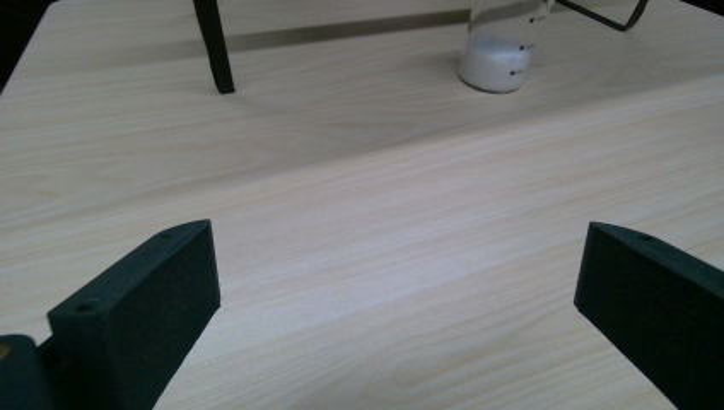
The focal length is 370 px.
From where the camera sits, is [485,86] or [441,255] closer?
[441,255]

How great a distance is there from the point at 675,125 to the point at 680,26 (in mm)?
308

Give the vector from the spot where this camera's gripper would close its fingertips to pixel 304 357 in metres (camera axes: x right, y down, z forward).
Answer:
(-0.038, 0.067, 0.068)

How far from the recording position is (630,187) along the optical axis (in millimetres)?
282

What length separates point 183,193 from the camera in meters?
0.254

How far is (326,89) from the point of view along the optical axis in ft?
1.186

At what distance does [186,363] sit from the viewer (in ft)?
0.579

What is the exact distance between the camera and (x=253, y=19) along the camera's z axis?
47.7 centimetres

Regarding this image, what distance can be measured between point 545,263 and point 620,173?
0.420 feet

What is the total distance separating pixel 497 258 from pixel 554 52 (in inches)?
13.55

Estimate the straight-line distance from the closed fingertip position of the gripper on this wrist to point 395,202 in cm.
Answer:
14.5

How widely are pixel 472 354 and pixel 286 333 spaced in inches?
3.73

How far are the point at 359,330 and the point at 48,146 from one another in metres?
0.281

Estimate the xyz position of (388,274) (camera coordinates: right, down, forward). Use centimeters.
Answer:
(1.5, 4.0, 21.7)

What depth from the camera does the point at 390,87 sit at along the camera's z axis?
369 millimetres

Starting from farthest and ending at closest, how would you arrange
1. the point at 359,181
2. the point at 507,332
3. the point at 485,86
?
the point at 485,86 > the point at 359,181 > the point at 507,332

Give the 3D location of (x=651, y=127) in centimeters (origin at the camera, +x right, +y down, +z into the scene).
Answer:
(26.7, -7.2, 34.0)

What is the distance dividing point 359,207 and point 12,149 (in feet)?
0.881

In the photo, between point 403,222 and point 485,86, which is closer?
point 403,222

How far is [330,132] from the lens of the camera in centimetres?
31.3

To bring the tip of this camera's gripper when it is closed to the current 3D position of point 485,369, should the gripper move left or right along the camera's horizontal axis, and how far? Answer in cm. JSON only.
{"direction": "right", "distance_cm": 5.1}

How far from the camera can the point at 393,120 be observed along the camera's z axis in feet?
1.080

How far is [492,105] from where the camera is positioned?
0.355 meters

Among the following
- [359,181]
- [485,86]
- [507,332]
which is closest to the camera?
[507,332]

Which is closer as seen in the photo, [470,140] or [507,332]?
[507,332]

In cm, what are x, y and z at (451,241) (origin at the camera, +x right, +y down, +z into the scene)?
(5.7, 2.3, 23.6)

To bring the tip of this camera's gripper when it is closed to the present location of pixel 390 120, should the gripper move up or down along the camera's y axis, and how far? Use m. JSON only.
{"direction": "up", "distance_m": 0.083}
